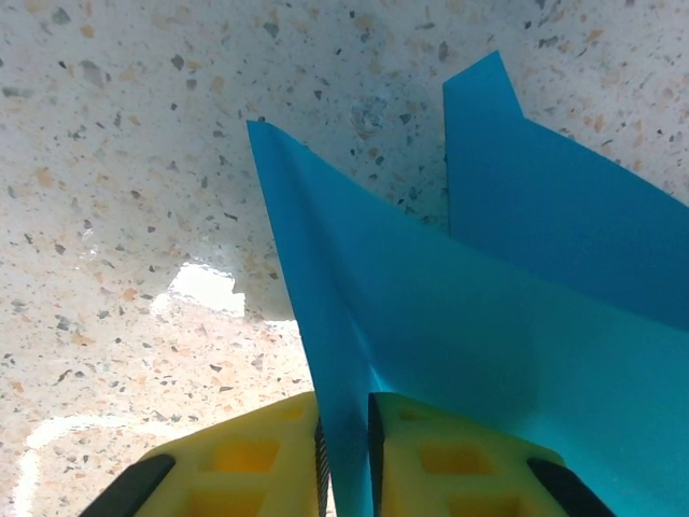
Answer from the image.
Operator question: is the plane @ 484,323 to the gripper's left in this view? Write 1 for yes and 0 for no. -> 0
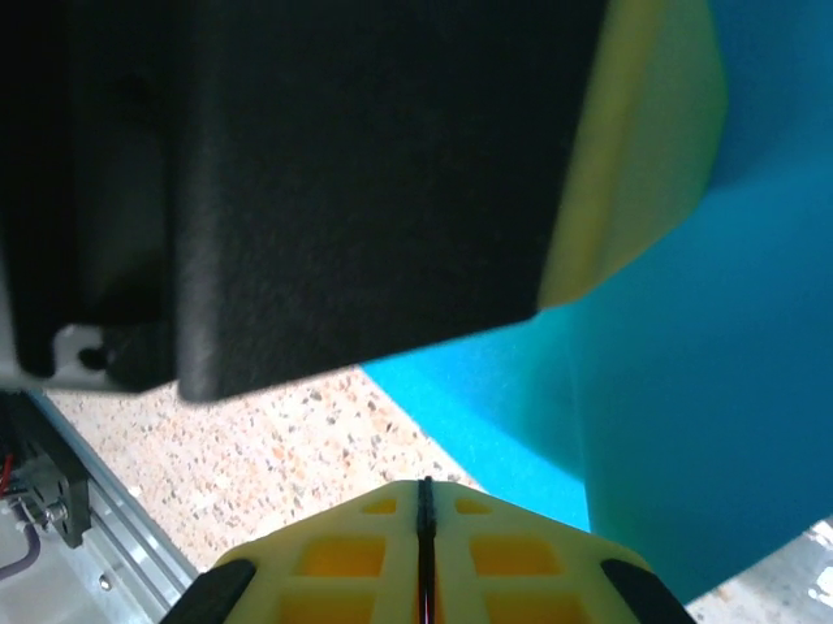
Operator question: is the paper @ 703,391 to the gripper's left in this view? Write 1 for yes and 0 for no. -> 0
